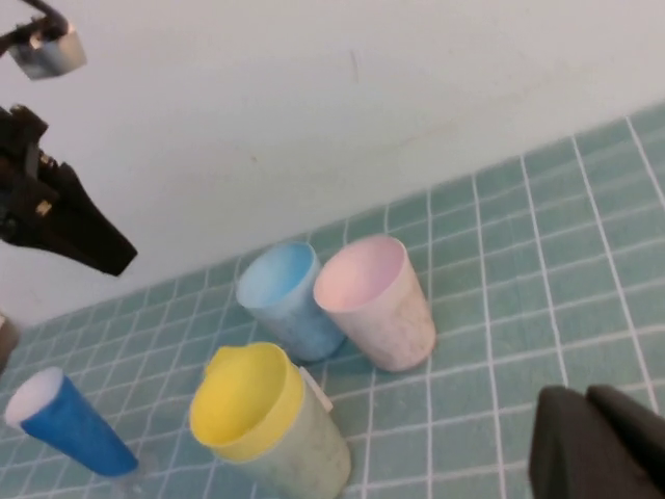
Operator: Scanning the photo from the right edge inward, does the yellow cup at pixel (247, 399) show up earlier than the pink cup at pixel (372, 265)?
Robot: no
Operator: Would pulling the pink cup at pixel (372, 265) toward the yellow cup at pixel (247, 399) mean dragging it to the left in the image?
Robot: yes
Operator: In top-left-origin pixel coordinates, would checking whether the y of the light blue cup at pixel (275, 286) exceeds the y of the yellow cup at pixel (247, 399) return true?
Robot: no
